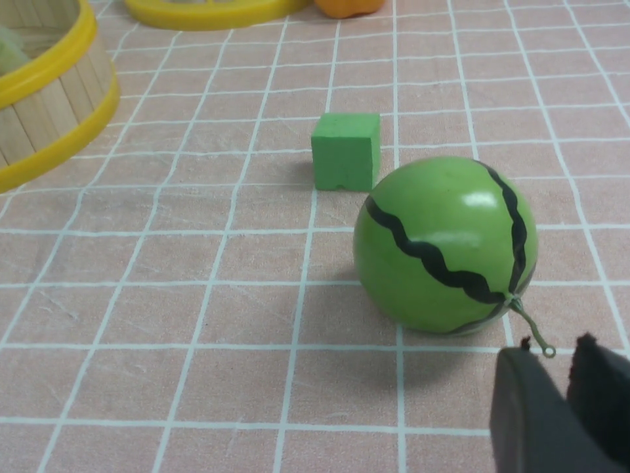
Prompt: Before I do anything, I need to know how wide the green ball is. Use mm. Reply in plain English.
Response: Edge to edge, the green ball spans 75 millimetres.

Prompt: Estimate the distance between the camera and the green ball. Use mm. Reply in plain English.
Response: The green ball lies at roughly 228 millimetres from the camera.

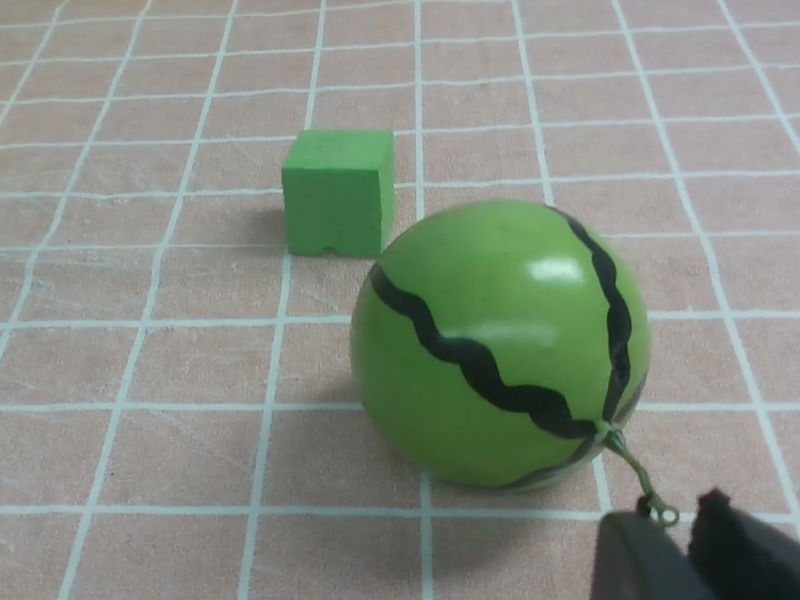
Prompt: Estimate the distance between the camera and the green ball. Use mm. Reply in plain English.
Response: The green ball lies at roughly 228 millimetres from the camera.

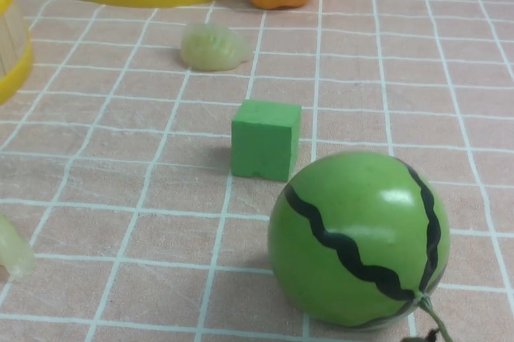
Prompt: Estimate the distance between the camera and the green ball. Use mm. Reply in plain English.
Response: The green ball lies at roughly 228 millimetres from the camera.

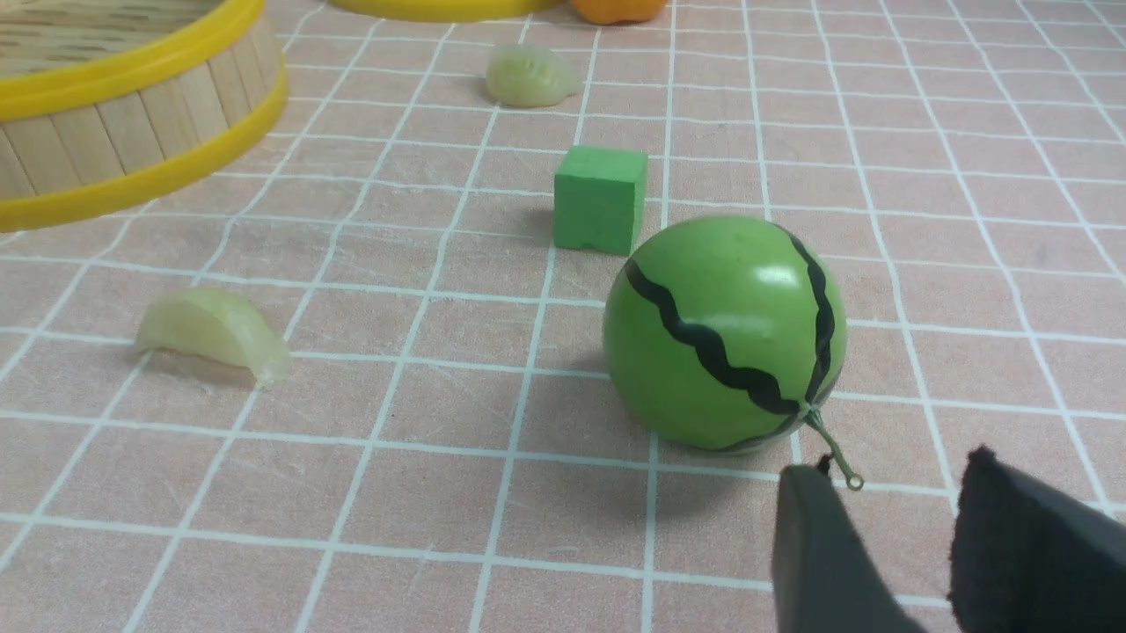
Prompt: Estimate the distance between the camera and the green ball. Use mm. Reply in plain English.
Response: The green ball lies at roughly 228 millimetres from the camera.

